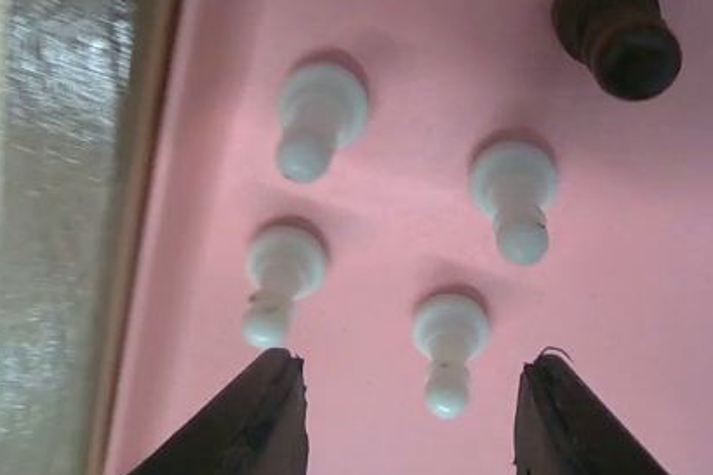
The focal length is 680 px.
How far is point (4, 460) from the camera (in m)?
0.14
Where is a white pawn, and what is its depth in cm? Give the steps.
Position in the image: (453, 324)
Edges: (428, 404), (461, 296)
Span in the image = sqrt((461 - 428)^2 + (404 - 296)^2) = 113 px
True span: about 2.2 cm
Depth = focal length * true span / span in the image = 680 * 2.2 / 113 = 13.2 cm
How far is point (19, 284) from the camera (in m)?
0.12
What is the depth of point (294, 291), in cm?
12.5
